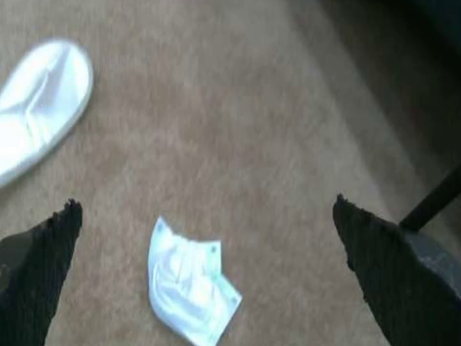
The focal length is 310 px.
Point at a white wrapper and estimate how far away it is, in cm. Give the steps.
Position in the image: (191, 293)
Endpoints: (148, 271), (237, 308)
Size in pixels = sqrt((237 - 148)**2 + (308 - 271)**2) = 96 px
Actual size ~ 11.0 cm
Depth = focal length * actual size / size in pixels = 310 * 11.0 / 96 = 35.5 cm
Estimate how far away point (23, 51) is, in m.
0.487
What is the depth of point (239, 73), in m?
0.617
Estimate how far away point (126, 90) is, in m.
0.507
